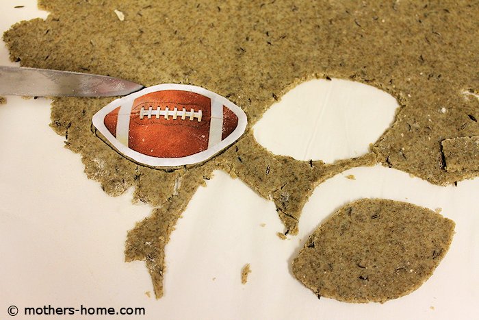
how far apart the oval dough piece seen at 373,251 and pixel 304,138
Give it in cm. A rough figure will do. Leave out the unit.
7
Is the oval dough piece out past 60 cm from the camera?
No
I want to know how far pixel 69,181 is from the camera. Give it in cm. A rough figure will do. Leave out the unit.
36
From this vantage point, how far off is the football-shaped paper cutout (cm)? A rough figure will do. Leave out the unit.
35
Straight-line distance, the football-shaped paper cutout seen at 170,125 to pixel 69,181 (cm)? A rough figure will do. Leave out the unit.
7
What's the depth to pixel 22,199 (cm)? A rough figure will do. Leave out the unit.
35
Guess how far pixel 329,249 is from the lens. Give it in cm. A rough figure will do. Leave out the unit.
34
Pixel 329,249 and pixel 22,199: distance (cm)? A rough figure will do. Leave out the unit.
17
